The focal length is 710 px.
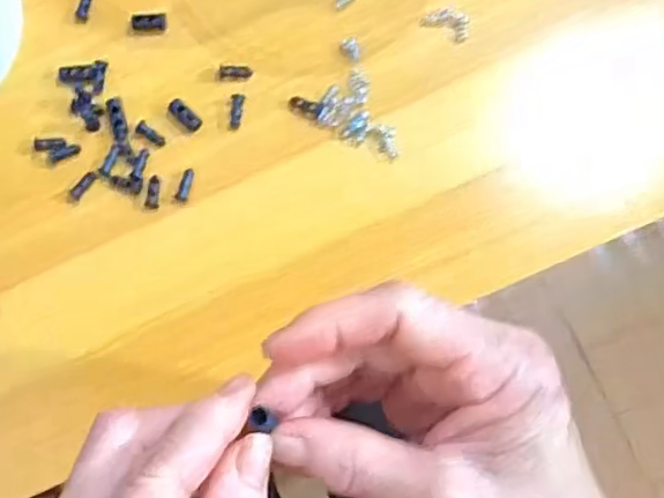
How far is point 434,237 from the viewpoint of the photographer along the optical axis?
36.0 cm

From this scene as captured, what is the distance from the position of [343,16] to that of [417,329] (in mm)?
210

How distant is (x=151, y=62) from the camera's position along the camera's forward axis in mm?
363

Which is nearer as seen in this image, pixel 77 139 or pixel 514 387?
pixel 514 387

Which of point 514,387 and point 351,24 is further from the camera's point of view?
point 351,24

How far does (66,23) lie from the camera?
0.365 metres

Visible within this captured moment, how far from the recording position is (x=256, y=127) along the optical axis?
36.1 centimetres

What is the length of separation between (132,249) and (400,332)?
172 millimetres

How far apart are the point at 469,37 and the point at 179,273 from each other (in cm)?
18.6

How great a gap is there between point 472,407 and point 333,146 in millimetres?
174

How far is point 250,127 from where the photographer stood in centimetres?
36.0

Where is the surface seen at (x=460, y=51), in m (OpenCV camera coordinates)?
(0.060, -0.097, 0.378)

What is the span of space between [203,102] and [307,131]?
55mm

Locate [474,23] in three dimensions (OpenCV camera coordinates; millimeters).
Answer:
(67, -111, 382)

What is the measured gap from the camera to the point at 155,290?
34.0 centimetres

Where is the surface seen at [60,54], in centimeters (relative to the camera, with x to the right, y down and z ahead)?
(-14.3, -10.2, 36.1)

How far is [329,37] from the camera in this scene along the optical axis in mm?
373

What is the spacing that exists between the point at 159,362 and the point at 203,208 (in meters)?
0.079

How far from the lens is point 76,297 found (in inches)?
13.20

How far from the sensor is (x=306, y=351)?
224mm
